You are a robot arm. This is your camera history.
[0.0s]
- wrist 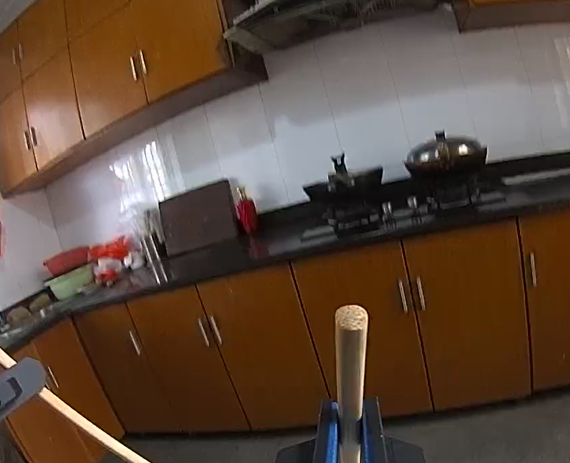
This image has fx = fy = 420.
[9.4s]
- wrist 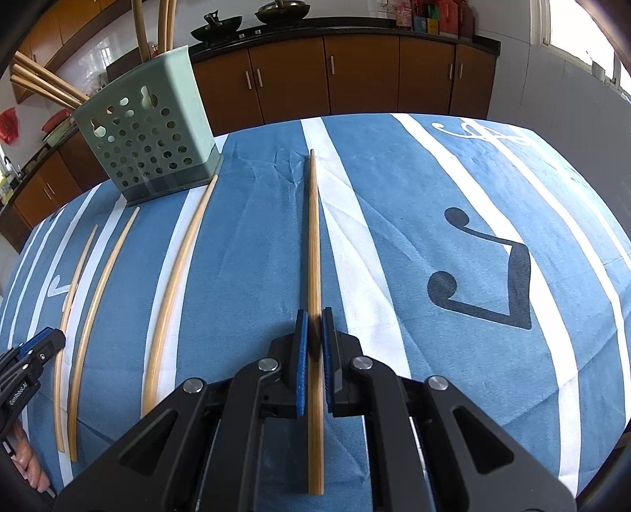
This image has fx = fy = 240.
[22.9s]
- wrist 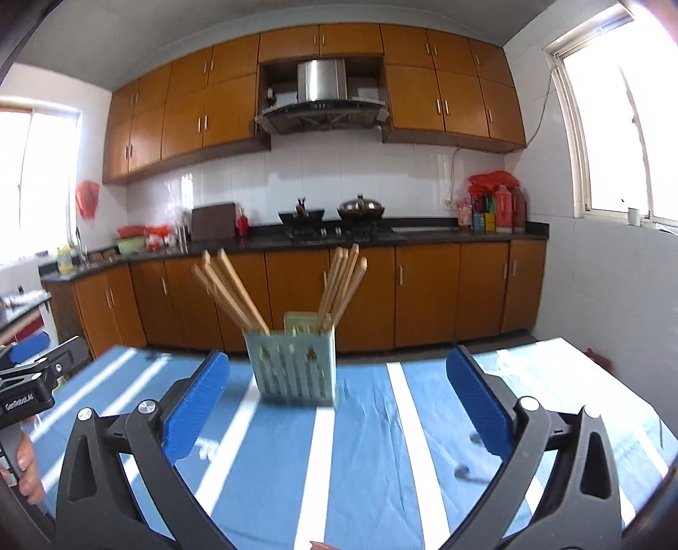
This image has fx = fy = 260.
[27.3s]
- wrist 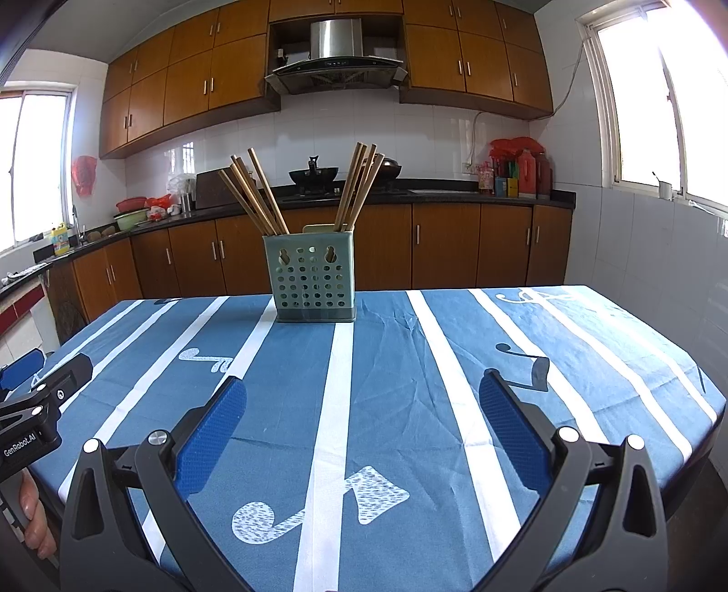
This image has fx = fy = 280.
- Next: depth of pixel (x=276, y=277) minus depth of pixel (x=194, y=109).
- Roughly -0.91m
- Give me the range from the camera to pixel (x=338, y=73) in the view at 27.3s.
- Roughly 1.35m
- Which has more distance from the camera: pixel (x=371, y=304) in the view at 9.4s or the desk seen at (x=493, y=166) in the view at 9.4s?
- The desk seen at (x=493, y=166) in the view at 9.4s
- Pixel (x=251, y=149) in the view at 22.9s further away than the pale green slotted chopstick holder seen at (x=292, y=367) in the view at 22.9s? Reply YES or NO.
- YES
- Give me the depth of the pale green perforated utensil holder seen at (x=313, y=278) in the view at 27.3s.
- Roughly 0.41m
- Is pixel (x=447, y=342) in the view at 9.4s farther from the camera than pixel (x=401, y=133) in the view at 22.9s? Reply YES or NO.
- NO
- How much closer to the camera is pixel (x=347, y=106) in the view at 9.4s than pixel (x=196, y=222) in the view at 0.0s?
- 0.86m
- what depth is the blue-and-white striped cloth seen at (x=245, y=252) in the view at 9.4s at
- Roughly 0.16m
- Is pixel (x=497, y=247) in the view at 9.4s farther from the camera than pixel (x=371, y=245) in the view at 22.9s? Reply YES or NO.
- NO
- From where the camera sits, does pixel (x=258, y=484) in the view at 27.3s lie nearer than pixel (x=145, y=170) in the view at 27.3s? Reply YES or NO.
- YES
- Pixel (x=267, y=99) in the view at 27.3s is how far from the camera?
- Roughly 1.41m
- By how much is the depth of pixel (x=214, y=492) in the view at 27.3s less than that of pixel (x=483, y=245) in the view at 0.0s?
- 1.03m
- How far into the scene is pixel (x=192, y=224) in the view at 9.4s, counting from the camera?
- Roughly 0.18m
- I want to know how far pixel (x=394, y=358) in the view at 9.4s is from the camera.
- Roughly 0.11m
